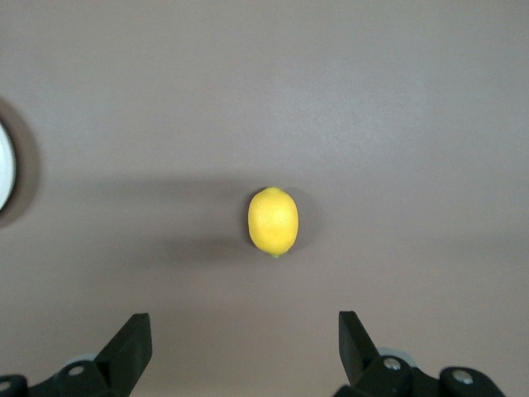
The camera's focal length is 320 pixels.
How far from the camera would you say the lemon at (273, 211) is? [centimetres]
~38.8 centimetres
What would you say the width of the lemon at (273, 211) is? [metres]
~0.062 metres
